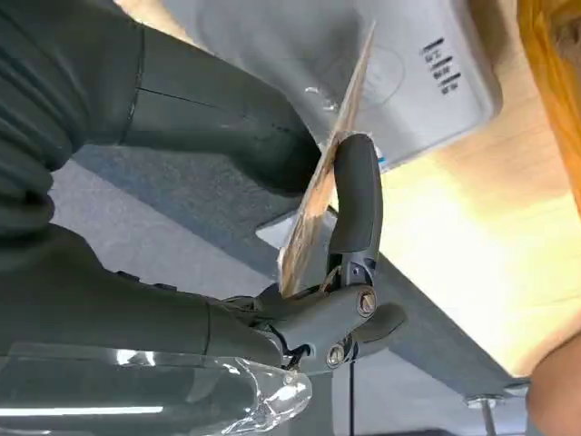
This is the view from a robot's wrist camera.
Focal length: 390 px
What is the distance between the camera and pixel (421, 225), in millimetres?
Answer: 261
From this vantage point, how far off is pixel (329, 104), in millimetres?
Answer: 158
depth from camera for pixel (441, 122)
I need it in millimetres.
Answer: 159
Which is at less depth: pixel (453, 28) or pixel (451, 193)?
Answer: pixel (453, 28)
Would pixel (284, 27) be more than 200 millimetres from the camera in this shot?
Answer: Nope
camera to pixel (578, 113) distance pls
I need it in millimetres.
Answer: 103
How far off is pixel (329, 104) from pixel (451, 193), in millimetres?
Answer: 118
